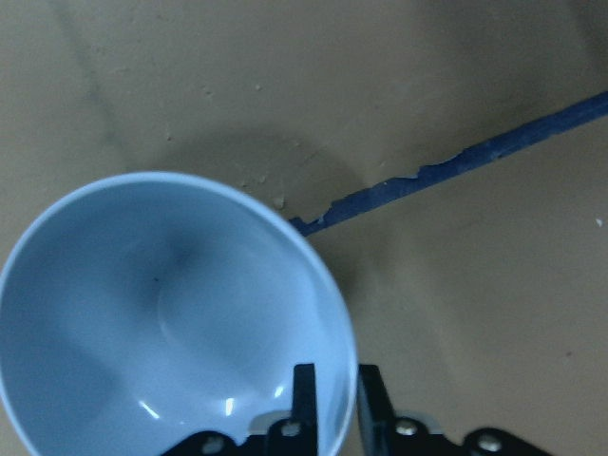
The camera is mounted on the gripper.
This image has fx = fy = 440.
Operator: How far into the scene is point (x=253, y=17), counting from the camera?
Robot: approx. 0.191 meters
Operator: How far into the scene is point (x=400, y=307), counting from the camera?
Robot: approx. 0.211 meters
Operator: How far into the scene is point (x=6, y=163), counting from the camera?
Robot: approx. 0.202 meters
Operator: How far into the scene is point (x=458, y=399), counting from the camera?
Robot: approx. 0.218 meters
